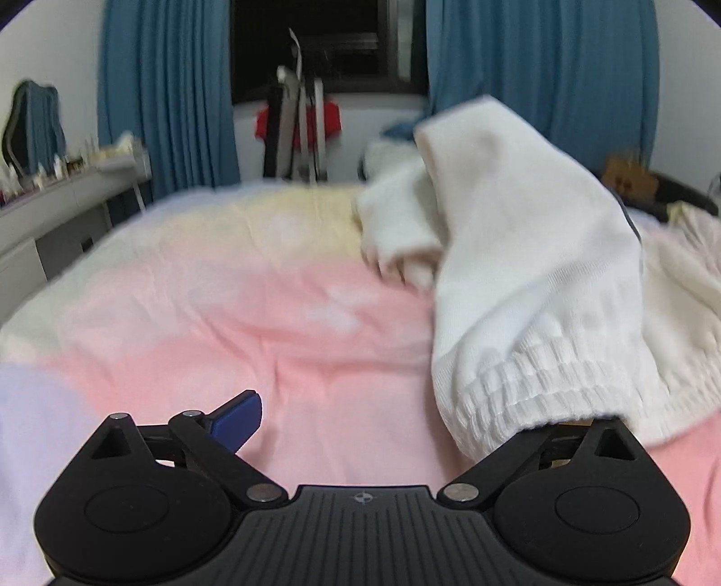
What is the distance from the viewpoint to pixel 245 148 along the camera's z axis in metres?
1.630

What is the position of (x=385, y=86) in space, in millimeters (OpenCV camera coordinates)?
(104, -1154, 1487)

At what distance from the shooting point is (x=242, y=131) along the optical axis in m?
1.584

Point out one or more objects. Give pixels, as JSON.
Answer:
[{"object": "white knitted garment", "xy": [517, 270]}]

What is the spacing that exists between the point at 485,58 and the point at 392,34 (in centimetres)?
51.8

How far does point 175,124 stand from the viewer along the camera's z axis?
1476 mm

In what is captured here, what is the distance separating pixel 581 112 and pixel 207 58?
1.988m

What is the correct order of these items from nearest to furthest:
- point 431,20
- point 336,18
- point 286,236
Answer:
1. point 286,236
2. point 431,20
3. point 336,18

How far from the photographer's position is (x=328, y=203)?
0.459 metres

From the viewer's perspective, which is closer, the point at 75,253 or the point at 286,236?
the point at 286,236

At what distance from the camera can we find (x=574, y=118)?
1339 millimetres

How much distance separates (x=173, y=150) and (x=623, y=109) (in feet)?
8.417

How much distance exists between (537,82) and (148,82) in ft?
6.913

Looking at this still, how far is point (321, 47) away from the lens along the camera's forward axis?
1.434 meters

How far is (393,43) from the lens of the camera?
140.1 centimetres

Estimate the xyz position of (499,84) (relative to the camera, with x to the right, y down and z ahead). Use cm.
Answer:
(65.0, -109.9, 129.4)

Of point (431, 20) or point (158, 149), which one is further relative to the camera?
point (158, 149)

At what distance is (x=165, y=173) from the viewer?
5.348 feet
